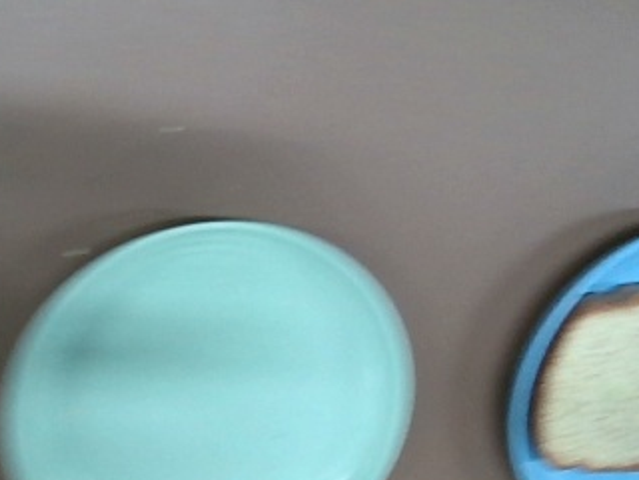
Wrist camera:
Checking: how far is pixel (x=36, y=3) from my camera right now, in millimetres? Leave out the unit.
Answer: 321
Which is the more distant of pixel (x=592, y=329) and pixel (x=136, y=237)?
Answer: pixel (x=592, y=329)
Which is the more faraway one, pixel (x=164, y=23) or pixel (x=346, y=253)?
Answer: pixel (x=346, y=253)
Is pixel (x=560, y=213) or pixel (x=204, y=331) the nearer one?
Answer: pixel (x=204, y=331)
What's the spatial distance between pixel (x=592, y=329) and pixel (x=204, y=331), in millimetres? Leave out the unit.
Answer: 209
